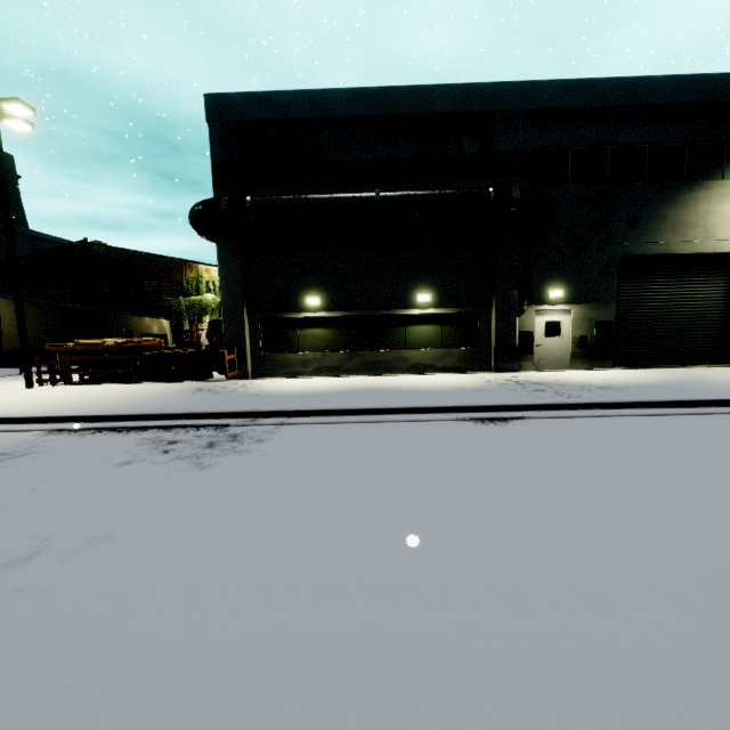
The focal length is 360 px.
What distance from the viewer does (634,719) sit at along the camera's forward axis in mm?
2072

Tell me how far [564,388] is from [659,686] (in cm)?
932

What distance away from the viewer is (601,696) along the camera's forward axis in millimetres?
2209

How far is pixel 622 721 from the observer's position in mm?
2064

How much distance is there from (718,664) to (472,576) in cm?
161

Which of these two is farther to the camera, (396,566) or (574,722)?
(396,566)

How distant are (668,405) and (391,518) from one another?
8.32 m

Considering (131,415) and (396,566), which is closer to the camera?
(396,566)

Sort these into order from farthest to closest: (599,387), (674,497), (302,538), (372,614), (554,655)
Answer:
(599,387) → (674,497) → (302,538) → (372,614) → (554,655)

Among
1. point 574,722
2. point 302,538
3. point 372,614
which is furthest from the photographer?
point 302,538

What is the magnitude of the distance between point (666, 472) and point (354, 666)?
17.5 ft

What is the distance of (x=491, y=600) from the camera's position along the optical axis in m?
2.99

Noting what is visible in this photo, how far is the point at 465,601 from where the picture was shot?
9.80 ft

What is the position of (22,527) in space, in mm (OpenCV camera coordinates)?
(-4075, 1933, 4340)

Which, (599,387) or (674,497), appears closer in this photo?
(674,497)

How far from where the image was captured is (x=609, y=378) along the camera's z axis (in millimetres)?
12156

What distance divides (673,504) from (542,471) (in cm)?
151

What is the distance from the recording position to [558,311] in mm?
14922

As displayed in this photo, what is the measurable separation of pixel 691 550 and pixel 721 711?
1818mm

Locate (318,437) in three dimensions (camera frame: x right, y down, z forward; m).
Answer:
(-0.95, 1.49, 7.49)

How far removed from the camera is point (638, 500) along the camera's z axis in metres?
4.55

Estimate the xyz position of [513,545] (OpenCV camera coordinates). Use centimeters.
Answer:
(151, 183, 369)

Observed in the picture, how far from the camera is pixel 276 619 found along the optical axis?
2850 mm
